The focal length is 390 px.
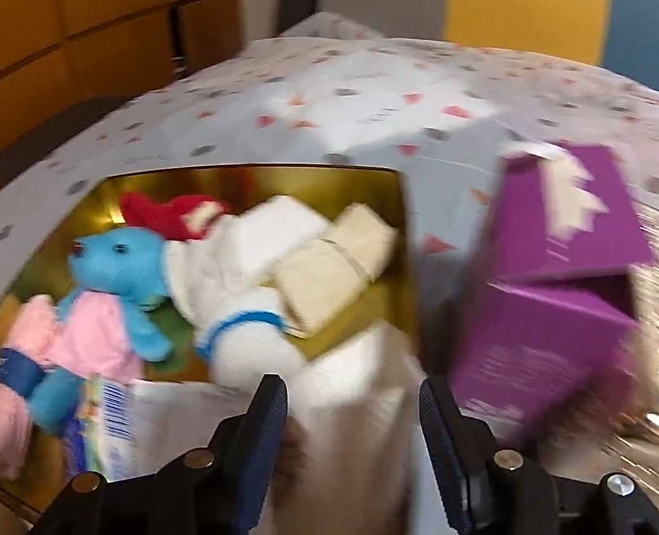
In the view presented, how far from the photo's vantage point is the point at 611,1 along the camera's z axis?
1.830 ft

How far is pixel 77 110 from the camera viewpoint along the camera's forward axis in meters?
0.701

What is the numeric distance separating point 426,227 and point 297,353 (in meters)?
0.167

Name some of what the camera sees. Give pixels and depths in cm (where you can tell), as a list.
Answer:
- purple cardboard box (552, 294): 11.1 cm
- folded white paper napkin (349, 409)

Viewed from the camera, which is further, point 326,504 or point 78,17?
point 78,17

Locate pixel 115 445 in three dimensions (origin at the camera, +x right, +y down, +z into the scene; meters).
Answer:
(-0.097, 0.078, 0.143)

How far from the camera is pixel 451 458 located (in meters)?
0.075

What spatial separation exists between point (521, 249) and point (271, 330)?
0.128 m

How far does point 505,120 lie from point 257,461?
571 mm

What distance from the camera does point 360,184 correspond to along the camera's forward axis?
0.297 meters

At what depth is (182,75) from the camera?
1.185 metres

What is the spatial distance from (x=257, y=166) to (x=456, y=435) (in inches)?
10.48

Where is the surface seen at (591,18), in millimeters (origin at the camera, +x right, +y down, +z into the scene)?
(587, -583, 604)

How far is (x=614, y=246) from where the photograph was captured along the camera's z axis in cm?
10.1

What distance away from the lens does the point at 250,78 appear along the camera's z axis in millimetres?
630

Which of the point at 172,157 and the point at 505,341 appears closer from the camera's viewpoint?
the point at 505,341

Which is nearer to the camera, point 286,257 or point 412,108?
point 286,257

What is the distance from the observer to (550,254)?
0.111 meters
